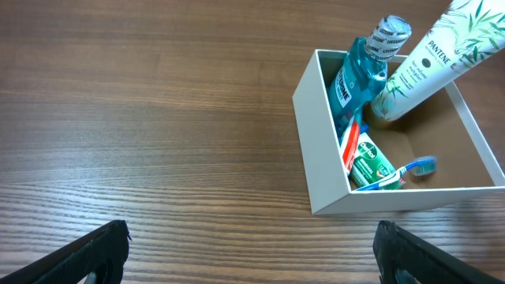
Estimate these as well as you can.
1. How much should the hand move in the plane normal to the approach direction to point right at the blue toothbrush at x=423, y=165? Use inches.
right by 9 inches and down by 4 inches
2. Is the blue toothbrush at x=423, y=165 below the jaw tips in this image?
no
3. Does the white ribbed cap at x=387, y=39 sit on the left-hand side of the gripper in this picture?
no
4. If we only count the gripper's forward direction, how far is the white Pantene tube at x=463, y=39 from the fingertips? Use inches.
about 8 inches
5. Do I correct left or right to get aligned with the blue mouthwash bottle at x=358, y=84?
right
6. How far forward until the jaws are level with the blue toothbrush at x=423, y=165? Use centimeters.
about 23 centimeters
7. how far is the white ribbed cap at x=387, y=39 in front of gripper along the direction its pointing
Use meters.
about 0.19 meters
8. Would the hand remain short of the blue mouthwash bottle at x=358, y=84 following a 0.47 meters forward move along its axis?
no
